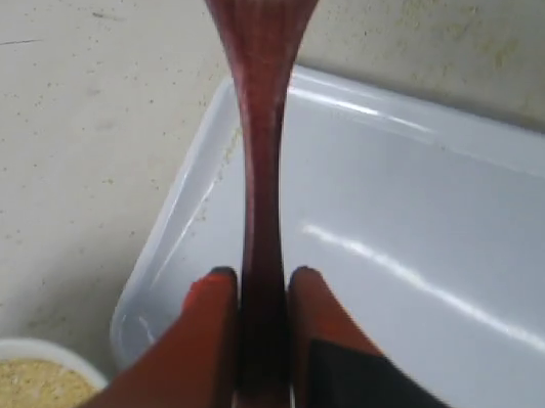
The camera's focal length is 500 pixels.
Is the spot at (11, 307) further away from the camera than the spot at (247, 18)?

Yes.

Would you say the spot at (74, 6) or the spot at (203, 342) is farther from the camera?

The spot at (74, 6).

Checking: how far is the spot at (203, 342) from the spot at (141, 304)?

0.198 metres.

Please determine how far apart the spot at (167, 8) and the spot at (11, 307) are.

0.204 metres.

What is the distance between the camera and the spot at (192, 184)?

0.284 metres.

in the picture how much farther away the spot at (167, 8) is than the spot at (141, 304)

0.053 metres.

